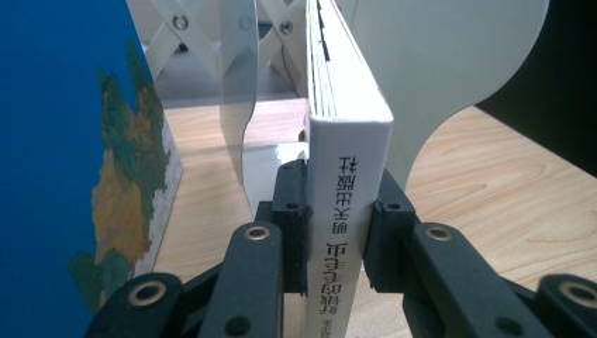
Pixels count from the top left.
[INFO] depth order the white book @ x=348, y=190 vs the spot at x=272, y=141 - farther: the spot at x=272, y=141
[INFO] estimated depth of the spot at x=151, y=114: 18.0 centimeters
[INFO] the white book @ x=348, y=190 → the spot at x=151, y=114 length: 15.1 centimeters
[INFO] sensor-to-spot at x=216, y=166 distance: 23.9 centimeters
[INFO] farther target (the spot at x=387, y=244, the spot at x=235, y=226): the spot at x=235, y=226
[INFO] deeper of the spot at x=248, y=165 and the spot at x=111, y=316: the spot at x=248, y=165
